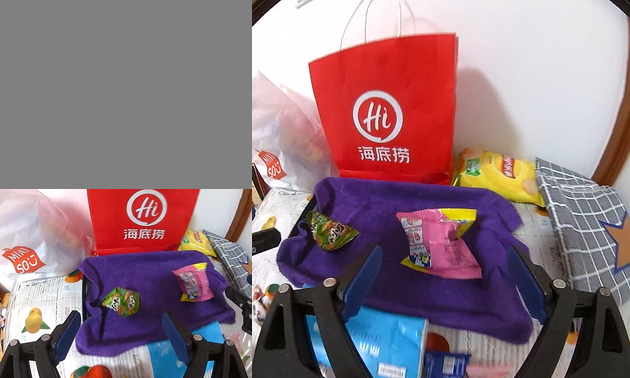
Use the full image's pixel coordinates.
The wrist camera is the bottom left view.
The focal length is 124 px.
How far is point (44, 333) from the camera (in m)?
0.214
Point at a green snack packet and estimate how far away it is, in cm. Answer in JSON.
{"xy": [121, 301], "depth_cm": 21.7}
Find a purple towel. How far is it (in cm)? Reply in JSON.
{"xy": [144, 268], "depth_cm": 31.3}
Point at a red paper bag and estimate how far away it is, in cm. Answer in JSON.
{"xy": [141, 208], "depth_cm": 21.3}
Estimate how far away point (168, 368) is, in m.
0.137
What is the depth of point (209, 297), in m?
0.251
